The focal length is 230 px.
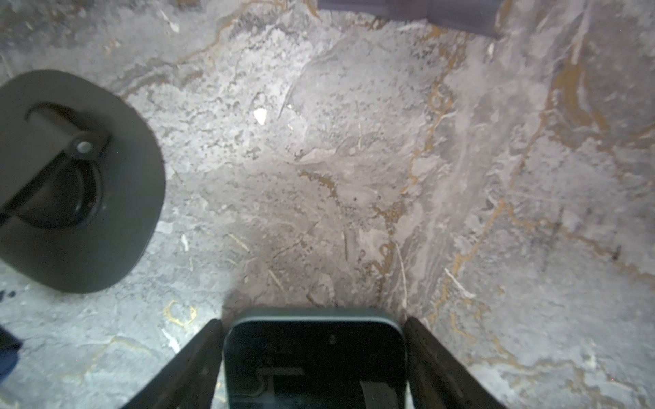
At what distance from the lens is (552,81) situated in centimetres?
8.8

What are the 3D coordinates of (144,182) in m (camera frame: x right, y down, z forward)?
(-0.069, -0.007, 0.095)

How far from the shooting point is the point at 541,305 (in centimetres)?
9.5

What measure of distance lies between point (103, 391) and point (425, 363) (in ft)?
0.452

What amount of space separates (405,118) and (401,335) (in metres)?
0.078

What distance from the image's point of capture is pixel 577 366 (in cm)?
9.6

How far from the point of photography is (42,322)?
101 mm

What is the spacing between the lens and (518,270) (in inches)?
3.70

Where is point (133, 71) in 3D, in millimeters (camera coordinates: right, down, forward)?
(-71, -49, 92)

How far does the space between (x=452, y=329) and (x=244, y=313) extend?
0.288 ft

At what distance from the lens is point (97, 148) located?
90 mm

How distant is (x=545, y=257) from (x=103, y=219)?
0.184 metres

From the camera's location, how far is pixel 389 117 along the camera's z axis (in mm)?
91

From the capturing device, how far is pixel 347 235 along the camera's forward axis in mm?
95

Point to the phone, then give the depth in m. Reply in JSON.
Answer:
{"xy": [316, 357], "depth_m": 0.088}
